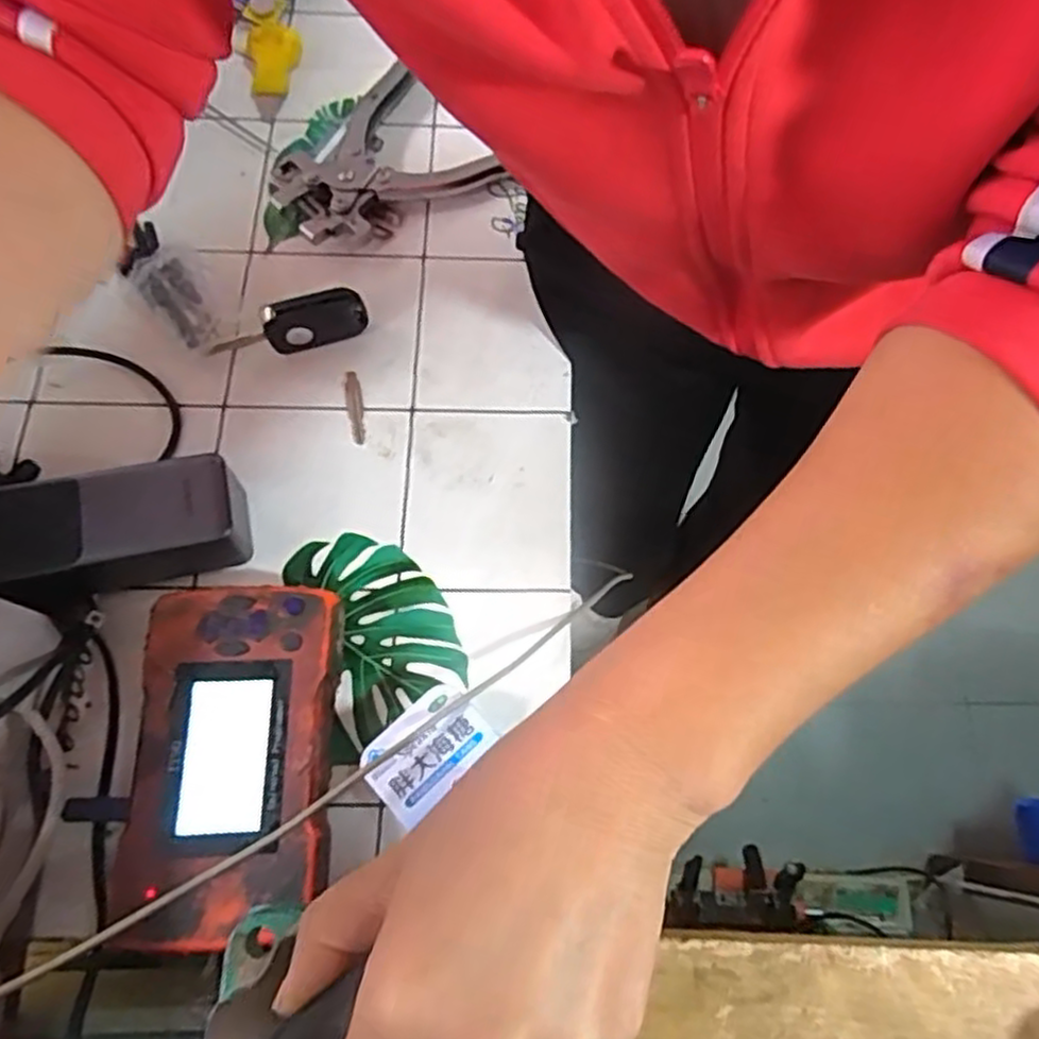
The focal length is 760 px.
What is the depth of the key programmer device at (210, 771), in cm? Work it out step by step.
Opposite edges: (233, 586), (215, 953)
Real size ≈ 19.2 cm
Size in the image = √((233 − 215)² + (953 − 586)²) = 367 px
Depth = focal length × real size / size in the image = 760 × 19.2 / 367 = 39.8 cm
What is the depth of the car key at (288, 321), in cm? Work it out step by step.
Opposite edges: (207, 351), (368, 311)
Real size ≈ 10.5 cm
Size in the image = √((368 − 207)² + (351 − 311)²) = 166 px
Depth = focal length × real size / size in the image = 760 × 10.5 / 166 = 48.1 cm
